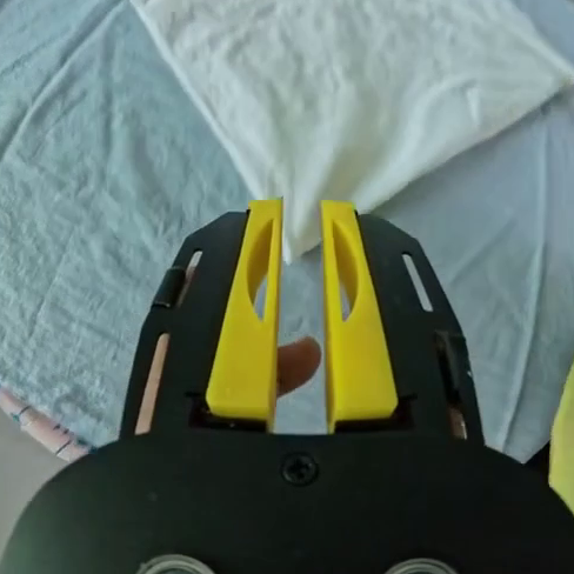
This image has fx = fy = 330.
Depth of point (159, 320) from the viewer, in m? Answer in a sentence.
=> Along the camera's viewing axis, point (159, 320) is 0.081 m out.
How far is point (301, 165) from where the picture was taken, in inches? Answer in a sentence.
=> The distance between the lens and point (301, 165) is 13.0 in.
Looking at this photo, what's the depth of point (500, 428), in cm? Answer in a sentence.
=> Along the camera's viewing axis, point (500, 428) is 32.7 cm out.
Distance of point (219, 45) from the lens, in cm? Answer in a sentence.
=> The camera is separated from point (219, 45) by 33.3 cm.
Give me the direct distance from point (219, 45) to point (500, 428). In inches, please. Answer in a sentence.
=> From point (219, 45) to point (500, 428) it is 22.7 in.
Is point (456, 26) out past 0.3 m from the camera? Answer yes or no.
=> yes
